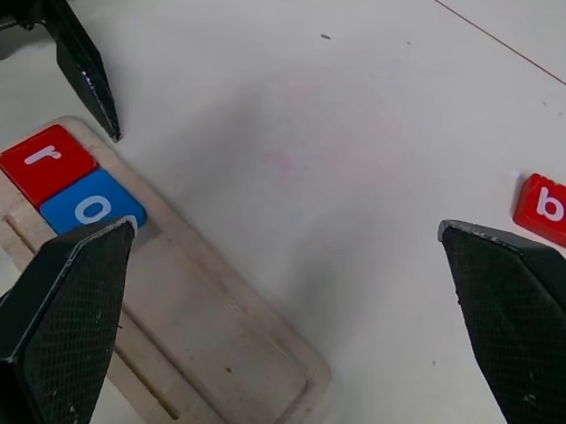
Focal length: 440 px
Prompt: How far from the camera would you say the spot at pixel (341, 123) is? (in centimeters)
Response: ~25.7 centimeters

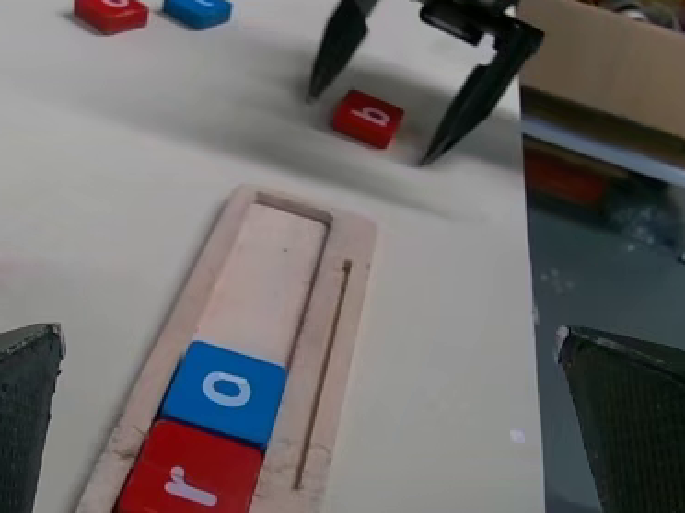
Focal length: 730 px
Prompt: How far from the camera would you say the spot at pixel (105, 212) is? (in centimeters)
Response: ~28.0 centimeters

